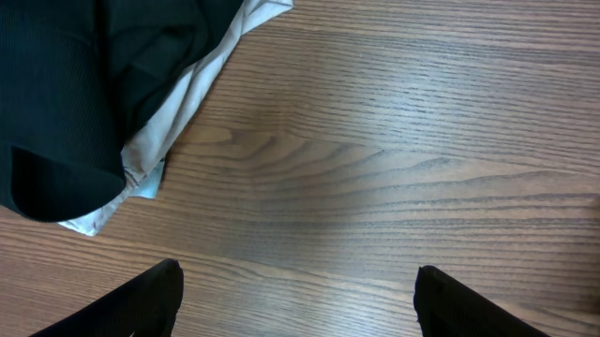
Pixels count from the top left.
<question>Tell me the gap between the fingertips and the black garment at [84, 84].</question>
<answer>0.136 m.</answer>
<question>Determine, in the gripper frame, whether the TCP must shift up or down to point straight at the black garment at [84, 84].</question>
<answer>Up.</answer>
